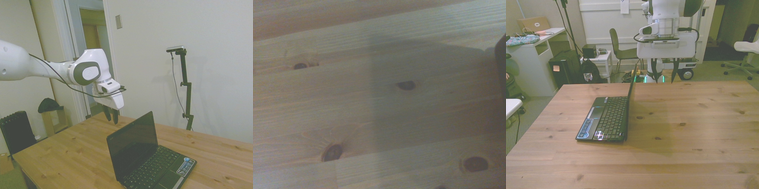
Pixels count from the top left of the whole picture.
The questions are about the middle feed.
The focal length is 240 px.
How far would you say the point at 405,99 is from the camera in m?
0.346

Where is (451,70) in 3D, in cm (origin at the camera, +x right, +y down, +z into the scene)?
(10.3, -3.5, 35.3)

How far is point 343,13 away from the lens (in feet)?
1.233

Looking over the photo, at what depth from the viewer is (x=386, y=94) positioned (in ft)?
1.142

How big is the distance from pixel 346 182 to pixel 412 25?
24.4 cm

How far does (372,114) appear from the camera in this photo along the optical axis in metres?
0.343

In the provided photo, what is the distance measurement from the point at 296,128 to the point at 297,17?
0.557 feet

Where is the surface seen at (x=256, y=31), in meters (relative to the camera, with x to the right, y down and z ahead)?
(-0.187, -0.097, 0.375)

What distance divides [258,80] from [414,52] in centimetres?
23.2

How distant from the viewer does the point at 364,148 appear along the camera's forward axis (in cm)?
33.5

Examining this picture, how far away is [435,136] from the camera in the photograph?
1.099ft

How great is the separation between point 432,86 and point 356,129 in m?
0.124

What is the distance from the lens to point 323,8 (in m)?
0.378

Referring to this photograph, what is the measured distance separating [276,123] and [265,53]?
10.8cm

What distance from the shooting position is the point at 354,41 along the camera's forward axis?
366mm

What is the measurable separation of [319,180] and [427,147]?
0.500 feet

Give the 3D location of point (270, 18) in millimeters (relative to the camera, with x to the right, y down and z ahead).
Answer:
(-168, -117, 378)

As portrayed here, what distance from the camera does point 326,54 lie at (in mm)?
364
